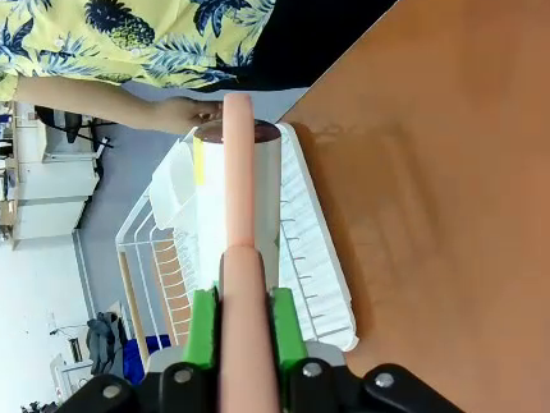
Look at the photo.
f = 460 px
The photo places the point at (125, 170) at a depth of 4168 mm.
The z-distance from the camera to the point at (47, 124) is 3839 mm.
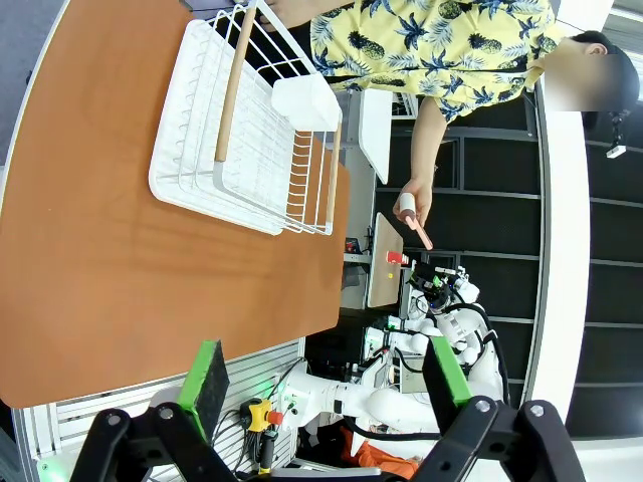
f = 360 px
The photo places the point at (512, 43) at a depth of 690 mm.
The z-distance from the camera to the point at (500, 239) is 3114 mm.
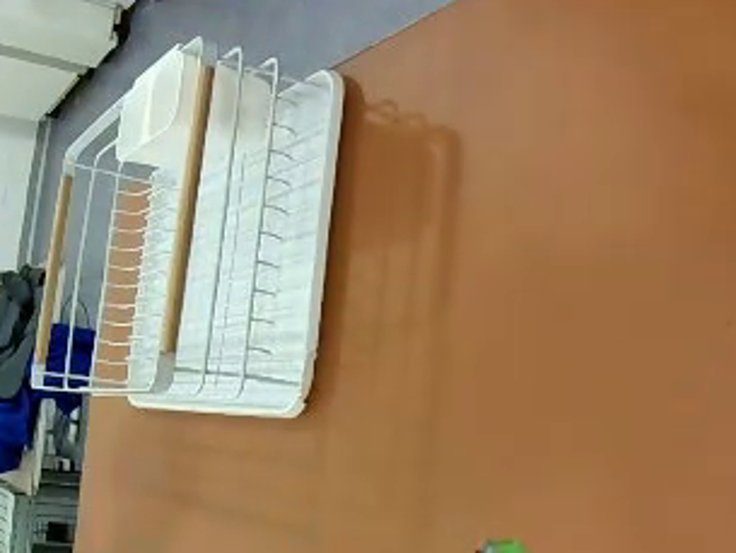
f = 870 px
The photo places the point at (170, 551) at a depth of 910 mm.
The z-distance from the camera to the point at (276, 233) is 852 mm.
